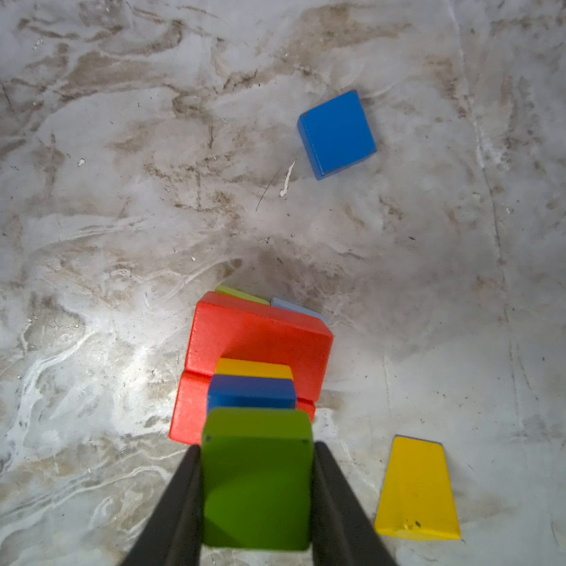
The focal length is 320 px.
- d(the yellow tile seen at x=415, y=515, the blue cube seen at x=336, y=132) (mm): 185
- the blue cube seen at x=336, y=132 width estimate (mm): 32
